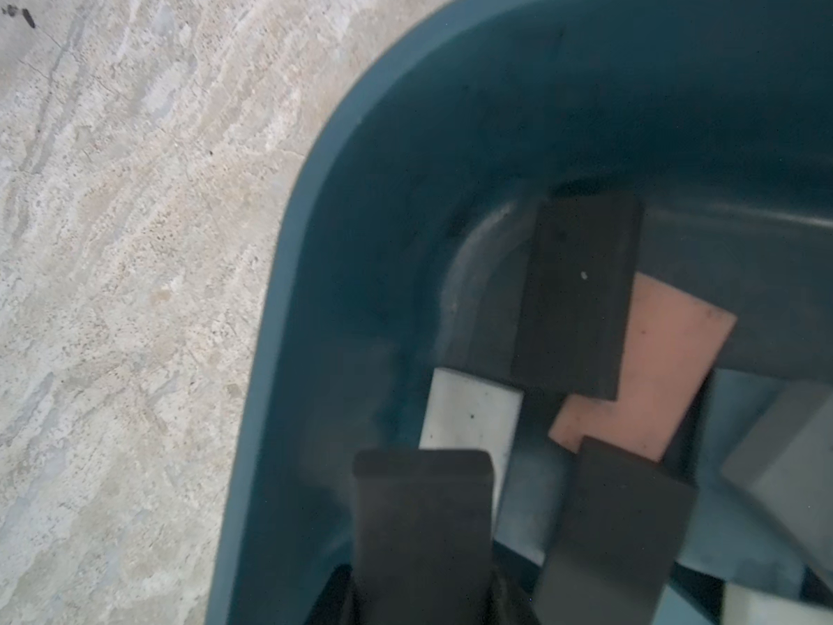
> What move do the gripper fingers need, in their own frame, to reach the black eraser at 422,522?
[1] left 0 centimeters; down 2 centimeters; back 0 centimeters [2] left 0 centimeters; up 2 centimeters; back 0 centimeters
[2] left 0 centimeters; up 2 centimeters; back 0 centimeters
